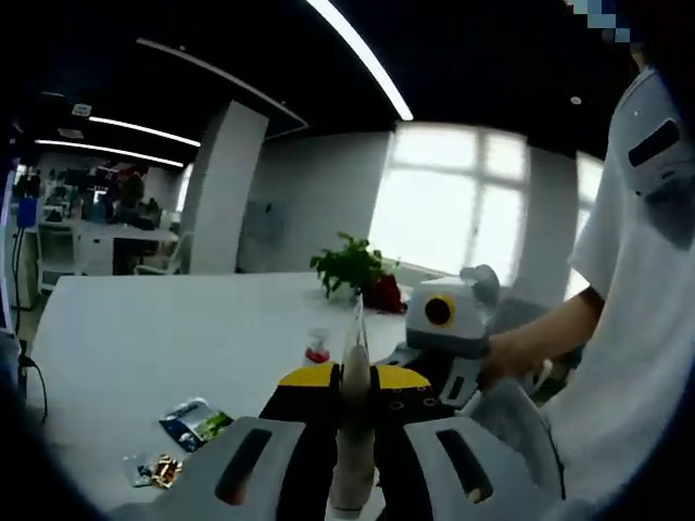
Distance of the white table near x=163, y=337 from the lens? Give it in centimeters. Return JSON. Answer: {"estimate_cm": 43.1}
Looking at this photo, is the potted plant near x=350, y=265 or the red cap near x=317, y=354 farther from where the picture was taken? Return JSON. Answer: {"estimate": "potted plant"}
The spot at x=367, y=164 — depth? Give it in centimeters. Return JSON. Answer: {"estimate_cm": 281.9}
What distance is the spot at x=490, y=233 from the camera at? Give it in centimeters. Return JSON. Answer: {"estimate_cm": 216.8}
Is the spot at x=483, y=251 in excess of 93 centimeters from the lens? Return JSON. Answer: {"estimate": true}
